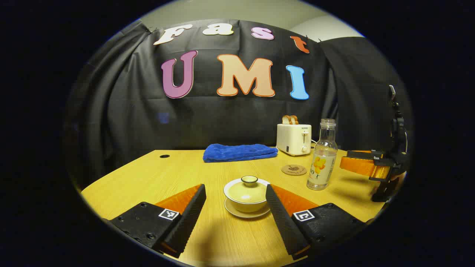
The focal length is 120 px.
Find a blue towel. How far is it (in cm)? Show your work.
Pixel: (239, 152)
Edges: (203, 153), (277, 153)
Span in pixels = 277 - 203 = 74 px
Physical span: about 36.5 cm
Depth = focal length * physical span / span in pixels = 120 * 36.5 / 74 = 59.2 cm
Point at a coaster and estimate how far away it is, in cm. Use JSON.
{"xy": [294, 170], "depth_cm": 36.3}
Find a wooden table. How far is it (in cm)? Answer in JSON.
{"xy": [156, 178], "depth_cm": 30.0}
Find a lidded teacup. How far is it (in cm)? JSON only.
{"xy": [246, 194], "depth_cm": 16.5}
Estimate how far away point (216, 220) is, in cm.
16.1
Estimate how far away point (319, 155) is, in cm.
21.6
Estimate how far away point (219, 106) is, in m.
0.654
